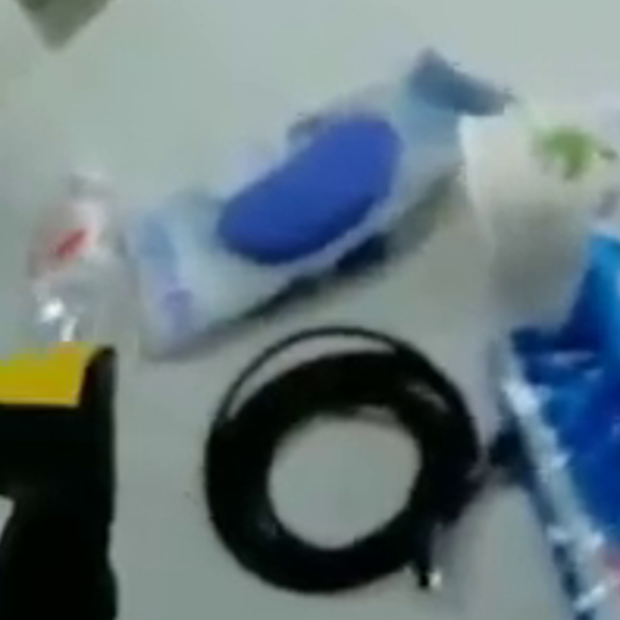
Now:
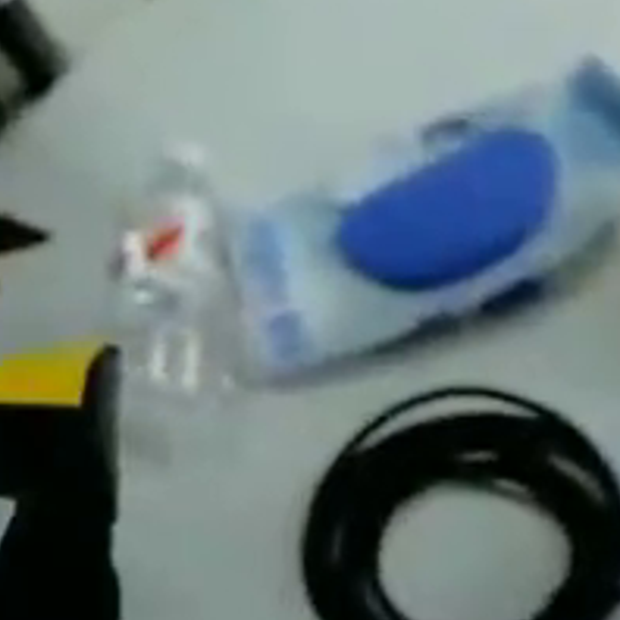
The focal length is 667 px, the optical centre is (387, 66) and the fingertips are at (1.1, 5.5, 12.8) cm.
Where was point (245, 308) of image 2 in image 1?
[143, 291]
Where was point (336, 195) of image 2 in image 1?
[214, 192]
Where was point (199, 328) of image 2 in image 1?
[103, 309]
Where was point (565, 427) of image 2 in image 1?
[414, 355]
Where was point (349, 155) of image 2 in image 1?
[226, 154]
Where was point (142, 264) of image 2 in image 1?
[51, 264]
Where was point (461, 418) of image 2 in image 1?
[327, 359]
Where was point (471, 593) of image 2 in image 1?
[344, 505]
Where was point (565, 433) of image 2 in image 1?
[415, 361]
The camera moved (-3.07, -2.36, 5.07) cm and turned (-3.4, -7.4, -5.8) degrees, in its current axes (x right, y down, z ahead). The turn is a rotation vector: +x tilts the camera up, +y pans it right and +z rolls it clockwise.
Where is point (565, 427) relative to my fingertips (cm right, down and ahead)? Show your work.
In image 1: (414, 355)
Lens distortion: too large to triangulate
Depth ≈ 19.5 cm
Right of the camera ≈ 6.0 cm
Down from the camera ≈ 12.1 cm
Offset = (right, down, depth) - fingertips = (6.0, 12.1, 19.5) - (1.1, 5.5, 12.8) = (4.9, 6.6, 6.7) cm
Between the fingers? no
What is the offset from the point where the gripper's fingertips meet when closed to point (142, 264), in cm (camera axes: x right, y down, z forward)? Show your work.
In image 1: (51, 264)
Lens distortion: large, but it mostly cancels out here
Without the rotation = (51, 264) rotated by (3.4, 7.4, 5.8) degrees = (142, 184)
Parallax in y = 184 - 264 = -80 px
Pixels from centre = 184 - 66 = 118 px
Depth = (focal length · move down - pixels from centre · move ahead) / parallax = (667 · (-2.36) - 118 · 5.07) / (-80) = (-1574.12 - 598.26) / (-80) = -2172.38 / (-80) = 27.2 cm
Right of the camera ≈ -10.8 cm
Down from the camera ≈ 8.7 cm
Offset = (right, down, depth) - fingertips = (-10.8, 8.7, 27.2) - (1.1, 5.5, 12.8) = (-11.9, 3.2, 14.4) cm
Between the fingers? no
